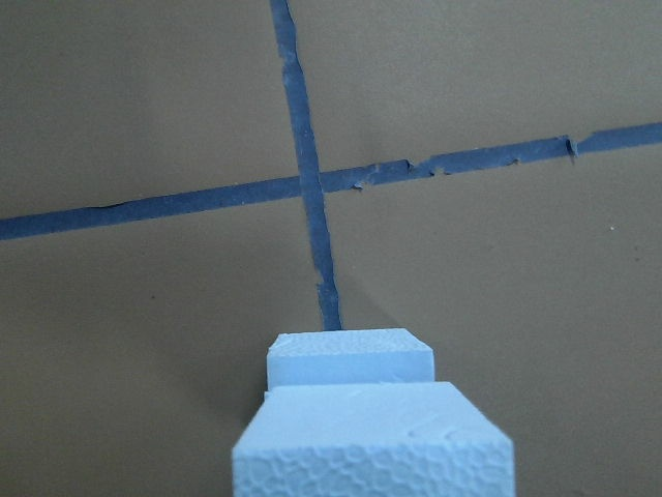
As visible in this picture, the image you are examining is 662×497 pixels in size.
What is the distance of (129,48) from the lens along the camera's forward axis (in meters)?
0.227

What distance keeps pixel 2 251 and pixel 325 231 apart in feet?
0.497

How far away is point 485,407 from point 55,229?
21.9 cm

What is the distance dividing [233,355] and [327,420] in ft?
0.383

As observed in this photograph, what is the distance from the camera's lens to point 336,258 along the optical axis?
0.747 ft

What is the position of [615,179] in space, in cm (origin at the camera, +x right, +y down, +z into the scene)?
(13.7, -3.4, 23.0)

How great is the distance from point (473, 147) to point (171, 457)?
204 millimetres

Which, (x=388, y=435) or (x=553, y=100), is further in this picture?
(x=553, y=100)

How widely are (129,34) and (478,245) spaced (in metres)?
0.193

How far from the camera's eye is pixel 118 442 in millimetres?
225

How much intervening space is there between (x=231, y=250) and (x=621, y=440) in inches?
8.15

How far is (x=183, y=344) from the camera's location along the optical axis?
226mm

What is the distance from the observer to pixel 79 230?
0.225 meters

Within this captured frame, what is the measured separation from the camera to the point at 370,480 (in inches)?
4.08

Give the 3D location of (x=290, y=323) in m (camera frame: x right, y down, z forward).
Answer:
(-0.019, 0.034, 0.227)

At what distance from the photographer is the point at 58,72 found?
0.741 feet

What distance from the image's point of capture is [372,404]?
130 millimetres

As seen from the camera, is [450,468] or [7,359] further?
[7,359]

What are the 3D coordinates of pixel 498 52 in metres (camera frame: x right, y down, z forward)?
(0.080, -0.095, 0.230)

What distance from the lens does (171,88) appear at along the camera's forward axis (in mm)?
227

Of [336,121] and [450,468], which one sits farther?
[336,121]
